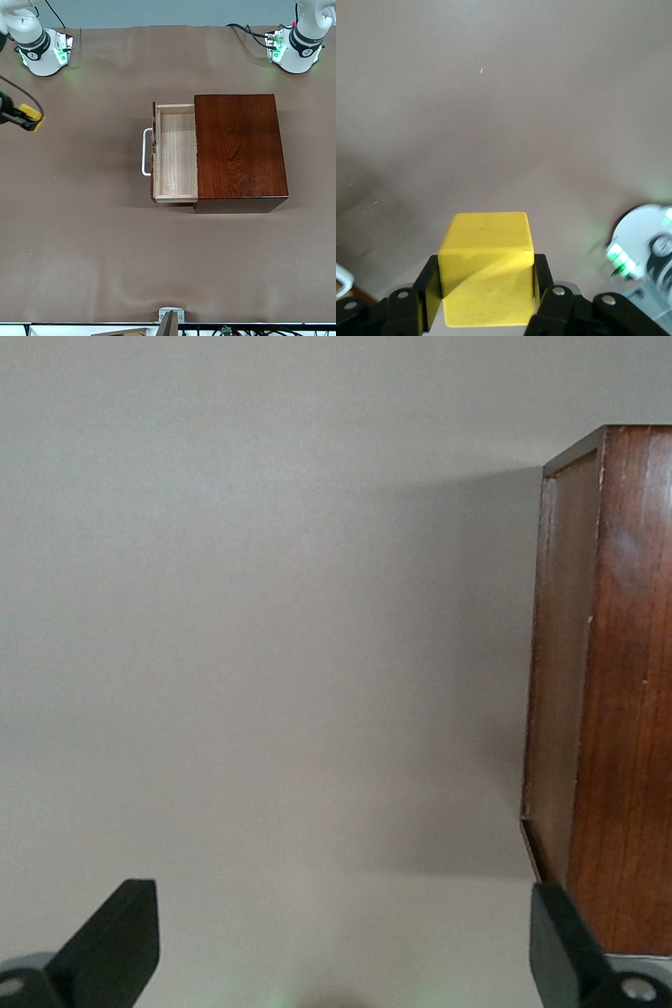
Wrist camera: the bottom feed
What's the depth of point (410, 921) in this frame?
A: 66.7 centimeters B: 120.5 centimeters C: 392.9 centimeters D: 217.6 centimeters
A
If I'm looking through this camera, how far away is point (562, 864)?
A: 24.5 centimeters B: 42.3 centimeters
B
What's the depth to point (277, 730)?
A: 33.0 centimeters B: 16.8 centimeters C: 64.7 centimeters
C
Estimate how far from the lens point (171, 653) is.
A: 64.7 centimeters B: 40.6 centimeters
A
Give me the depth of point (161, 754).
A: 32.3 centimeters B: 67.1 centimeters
B
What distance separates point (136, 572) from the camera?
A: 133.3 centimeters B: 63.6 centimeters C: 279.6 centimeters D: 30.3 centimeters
B
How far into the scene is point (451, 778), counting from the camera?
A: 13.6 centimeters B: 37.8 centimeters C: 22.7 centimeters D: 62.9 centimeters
D
